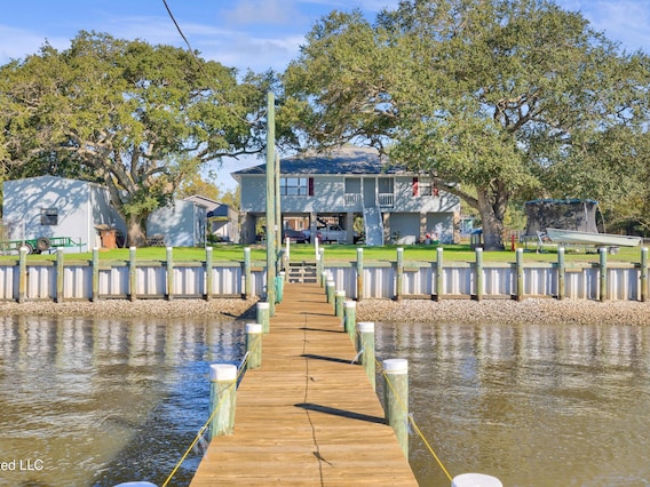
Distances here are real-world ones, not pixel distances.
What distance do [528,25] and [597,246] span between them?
38.3 ft

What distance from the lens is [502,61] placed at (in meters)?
36.3

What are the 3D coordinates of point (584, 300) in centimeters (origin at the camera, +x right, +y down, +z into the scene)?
(965, 211, 2657)

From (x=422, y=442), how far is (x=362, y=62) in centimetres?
2543

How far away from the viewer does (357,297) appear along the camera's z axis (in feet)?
87.5

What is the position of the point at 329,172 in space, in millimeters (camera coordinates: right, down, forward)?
(290, -5222, 51674)

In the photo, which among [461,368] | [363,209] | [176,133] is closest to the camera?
[461,368]

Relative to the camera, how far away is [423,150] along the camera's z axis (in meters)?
33.7

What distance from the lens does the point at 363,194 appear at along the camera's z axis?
51570 millimetres

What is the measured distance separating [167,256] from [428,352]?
1179cm

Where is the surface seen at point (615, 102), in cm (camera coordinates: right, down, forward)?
(1449, -706, 3566)

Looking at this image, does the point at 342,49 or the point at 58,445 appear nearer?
the point at 58,445

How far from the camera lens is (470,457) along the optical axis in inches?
427

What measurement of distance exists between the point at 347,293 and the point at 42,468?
17761mm

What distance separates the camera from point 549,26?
36344mm

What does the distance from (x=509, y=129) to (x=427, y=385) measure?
26087mm

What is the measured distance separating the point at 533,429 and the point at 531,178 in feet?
81.6

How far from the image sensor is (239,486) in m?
6.33

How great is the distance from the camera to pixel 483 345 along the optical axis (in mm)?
20978

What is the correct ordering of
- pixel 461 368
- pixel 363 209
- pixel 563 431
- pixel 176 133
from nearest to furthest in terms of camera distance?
pixel 563 431 → pixel 461 368 → pixel 176 133 → pixel 363 209

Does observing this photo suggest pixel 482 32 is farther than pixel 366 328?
Yes

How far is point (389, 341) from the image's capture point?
71.0 ft

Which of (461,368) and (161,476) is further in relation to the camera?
(461,368)
